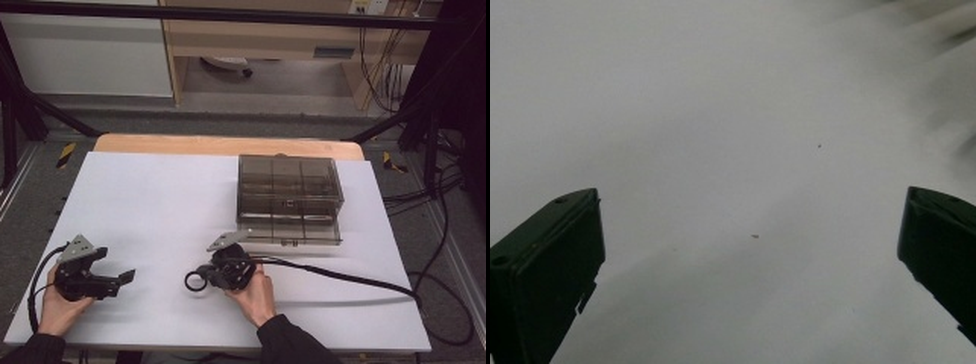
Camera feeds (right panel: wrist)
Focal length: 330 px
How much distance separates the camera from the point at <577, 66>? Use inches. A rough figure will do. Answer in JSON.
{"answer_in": 7}
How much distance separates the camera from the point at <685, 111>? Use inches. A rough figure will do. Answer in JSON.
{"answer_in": 7}
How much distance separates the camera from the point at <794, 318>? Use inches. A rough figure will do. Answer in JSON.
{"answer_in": 5}
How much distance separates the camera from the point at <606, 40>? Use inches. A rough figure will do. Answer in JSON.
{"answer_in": 8}
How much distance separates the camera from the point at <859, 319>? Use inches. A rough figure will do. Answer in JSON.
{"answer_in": 5}
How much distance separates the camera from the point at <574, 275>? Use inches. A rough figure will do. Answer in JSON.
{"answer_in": 3}
